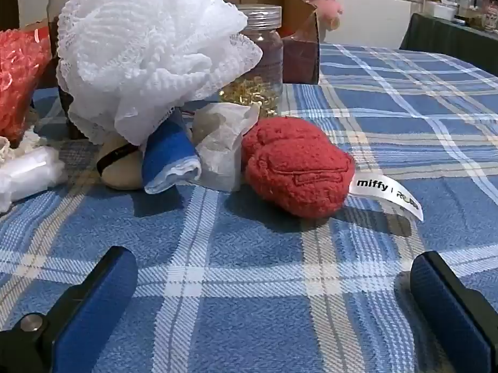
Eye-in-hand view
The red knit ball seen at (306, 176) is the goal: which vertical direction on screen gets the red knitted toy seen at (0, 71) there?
Down
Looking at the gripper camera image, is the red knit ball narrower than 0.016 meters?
No
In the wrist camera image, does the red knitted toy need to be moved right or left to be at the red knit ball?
Right
